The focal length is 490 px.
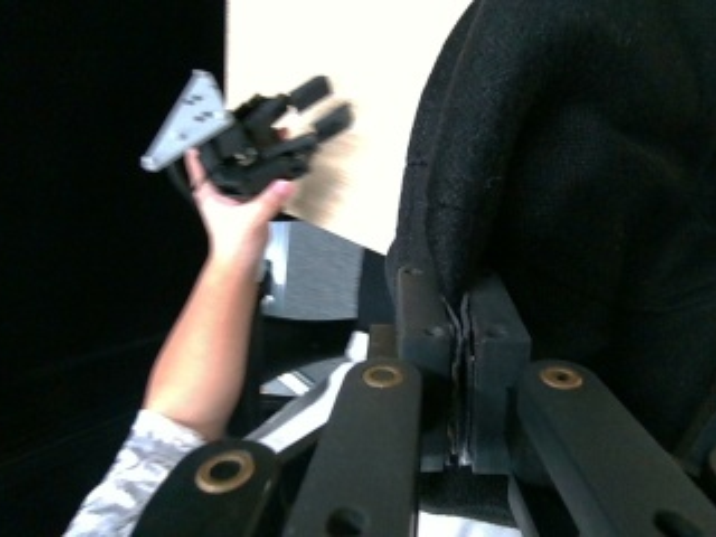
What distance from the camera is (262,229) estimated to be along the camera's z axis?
471 millimetres

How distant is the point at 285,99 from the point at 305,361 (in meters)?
0.394

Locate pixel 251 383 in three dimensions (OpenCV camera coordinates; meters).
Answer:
(-0.130, 0.143, 0.617)

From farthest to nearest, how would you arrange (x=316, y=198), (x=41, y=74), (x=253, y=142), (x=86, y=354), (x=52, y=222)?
(x=86, y=354)
(x=52, y=222)
(x=41, y=74)
(x=316, y=198)
(x=253, y=142)

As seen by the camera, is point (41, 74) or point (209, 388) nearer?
point (209, 388)

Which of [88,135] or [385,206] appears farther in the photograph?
[88,135]

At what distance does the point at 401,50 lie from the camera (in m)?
0.432

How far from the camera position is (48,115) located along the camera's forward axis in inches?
41.11

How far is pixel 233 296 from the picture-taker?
0.517 m

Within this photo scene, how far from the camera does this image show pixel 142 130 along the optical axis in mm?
1165

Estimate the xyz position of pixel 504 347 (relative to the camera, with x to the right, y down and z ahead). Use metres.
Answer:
(0.023, 0.013, 0.076)

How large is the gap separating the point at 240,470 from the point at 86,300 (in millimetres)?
1365

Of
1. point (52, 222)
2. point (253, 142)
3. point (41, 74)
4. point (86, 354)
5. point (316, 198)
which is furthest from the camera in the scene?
point (86, 354)

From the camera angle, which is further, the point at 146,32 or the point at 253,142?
the point at 146,32

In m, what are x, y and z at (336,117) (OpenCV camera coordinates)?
(-0.018, -0.133, 0.432)

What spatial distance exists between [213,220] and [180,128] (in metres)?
0.097

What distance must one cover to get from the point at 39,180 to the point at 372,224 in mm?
918

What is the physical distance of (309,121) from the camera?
511 millimetres

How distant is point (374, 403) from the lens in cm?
6.6

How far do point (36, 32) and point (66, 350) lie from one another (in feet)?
2.393

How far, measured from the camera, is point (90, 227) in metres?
1.186

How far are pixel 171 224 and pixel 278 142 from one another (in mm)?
944

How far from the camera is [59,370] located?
1.291 metres
